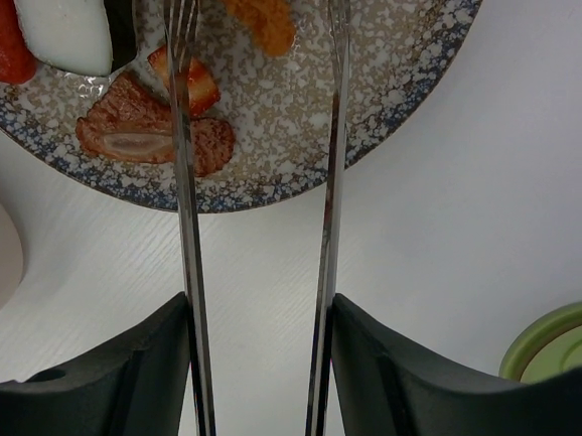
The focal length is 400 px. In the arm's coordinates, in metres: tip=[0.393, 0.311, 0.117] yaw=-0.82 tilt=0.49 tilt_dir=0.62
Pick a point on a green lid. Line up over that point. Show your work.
Green lid: pixel (547, 349)
Spot straight below the gripper: (249, 215)
Gap right in the picture ≈ 0.217 m
Gap up in the picture ≈ -0.107 m
Picture right, in the arm's axes = (cos(yaw), sin(yaw)) = (cos(-0.82), sin(-0.82)) = (0.682, -0.731)
Picture up, in the arm's axes = (-sin(yaw), cos(yaw)) = (0.731, 0.682)
Move = gap right × picture right + gap up × picture up = 0.217 × (0.682, -0.731) + (-0.107) × (0.731, 0.682) = (0.070, -0.232) m
Target = tip + move = (0.393, 0.311) + (0.070, -0.232) = (0.463, 0.079) m
Length of the move = √(0.070² + (-0.232)²) = 0.242 m
Lined up before the move (within 0.02 m)? 0.242 ≥ 0.02, so no
